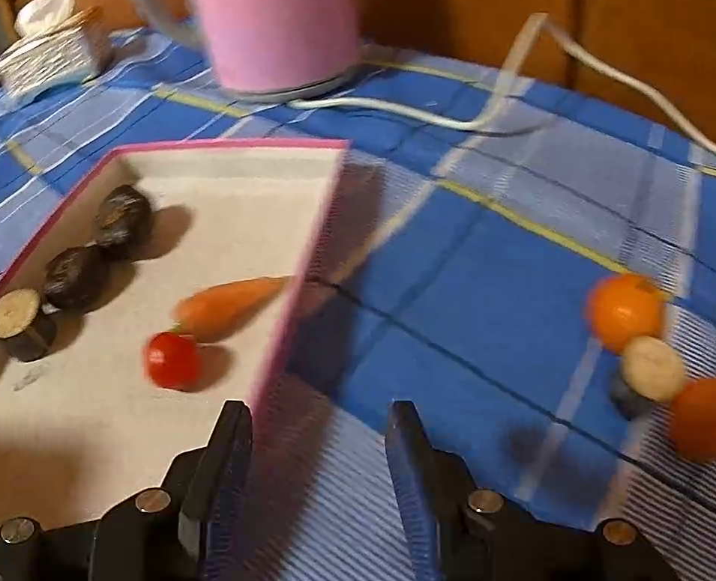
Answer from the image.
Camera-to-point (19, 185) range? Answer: 354 mm.
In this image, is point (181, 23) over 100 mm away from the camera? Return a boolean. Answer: True
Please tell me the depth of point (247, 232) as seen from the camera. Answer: 260 mm.
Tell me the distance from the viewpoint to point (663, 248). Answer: 244 mm.
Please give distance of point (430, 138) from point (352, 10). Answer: 154 mm.
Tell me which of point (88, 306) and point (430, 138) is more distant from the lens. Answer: Point (430, 138).
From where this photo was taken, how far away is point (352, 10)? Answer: 354 mm.
